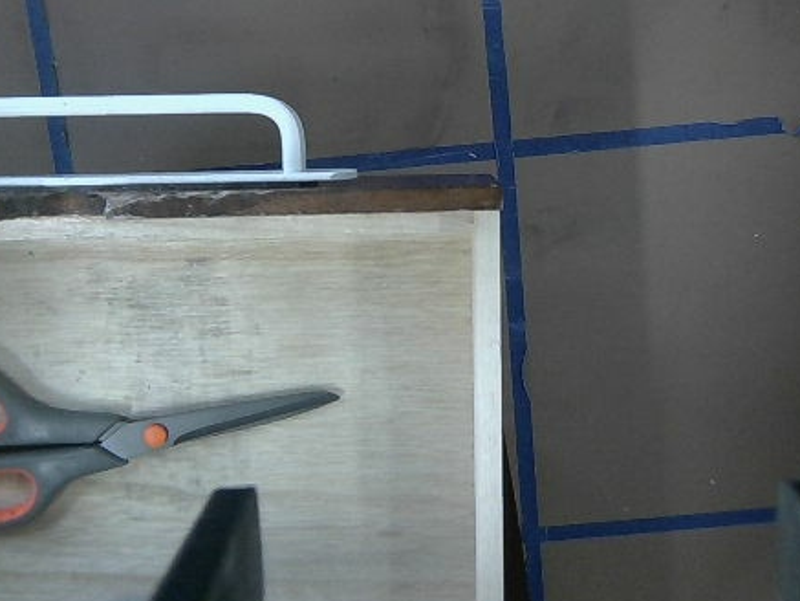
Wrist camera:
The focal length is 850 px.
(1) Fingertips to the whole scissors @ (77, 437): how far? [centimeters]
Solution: The distance from the fingertips to the whole scissors @ (77, 437) is 26.6 centimeters.
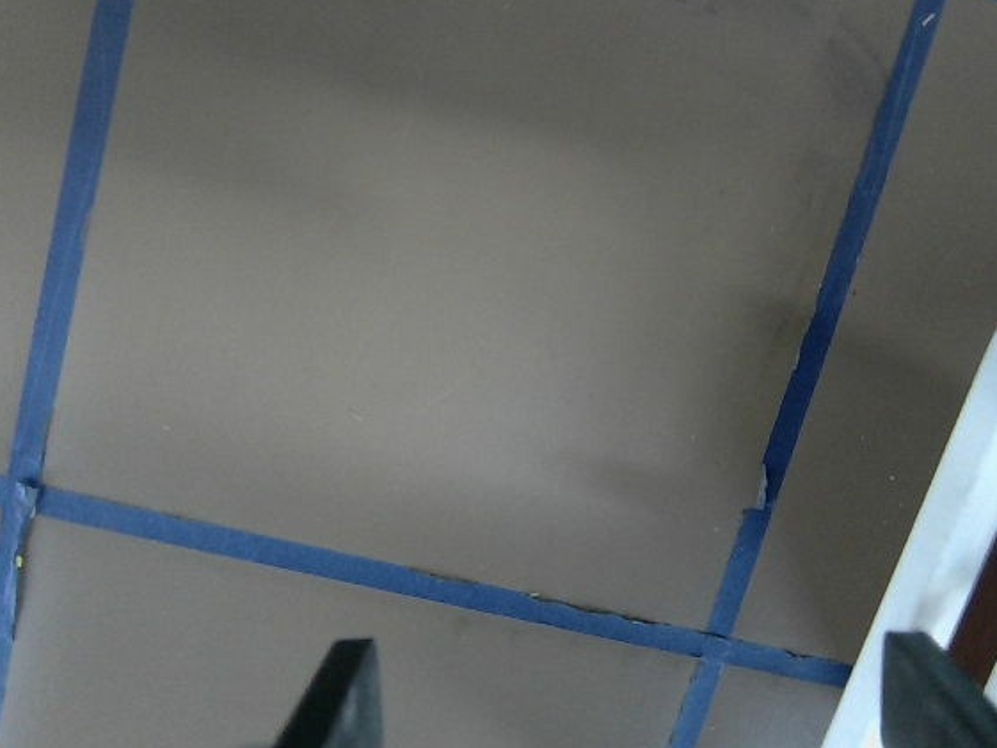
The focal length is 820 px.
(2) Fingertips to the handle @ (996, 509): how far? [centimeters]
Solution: The distance from the fingertips to the handle @ (996, 509) is 7.5 centimeters.
